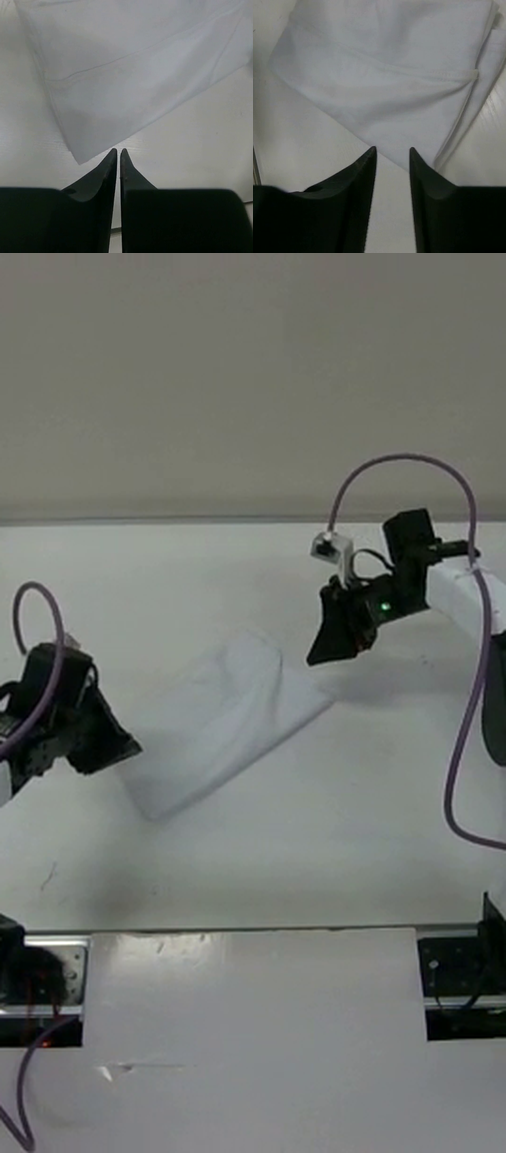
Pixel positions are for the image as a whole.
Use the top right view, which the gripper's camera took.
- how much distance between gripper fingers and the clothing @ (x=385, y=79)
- 12.9 centimeters
